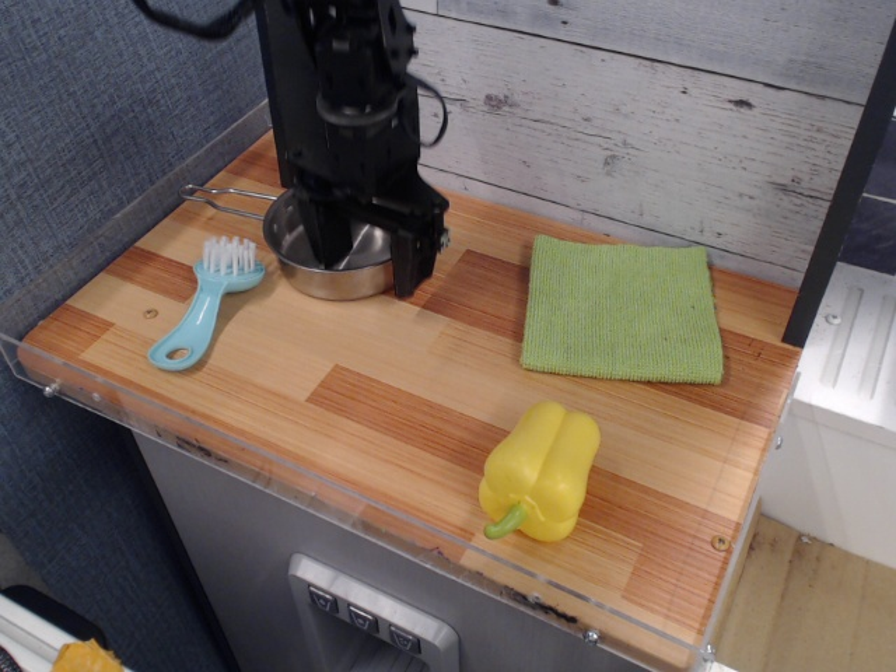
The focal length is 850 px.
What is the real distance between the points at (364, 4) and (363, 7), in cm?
0.2
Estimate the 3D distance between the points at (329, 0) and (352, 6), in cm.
1.1
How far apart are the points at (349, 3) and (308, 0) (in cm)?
2.0
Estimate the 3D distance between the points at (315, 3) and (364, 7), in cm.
2.3
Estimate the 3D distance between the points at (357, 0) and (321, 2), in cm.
2.1
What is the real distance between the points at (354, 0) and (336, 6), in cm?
2.2
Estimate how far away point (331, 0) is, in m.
0.366
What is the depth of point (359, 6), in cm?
37.0
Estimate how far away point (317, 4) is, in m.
0.380
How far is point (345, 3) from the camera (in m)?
0.368
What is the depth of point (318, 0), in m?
0.369
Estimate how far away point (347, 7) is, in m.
0.377
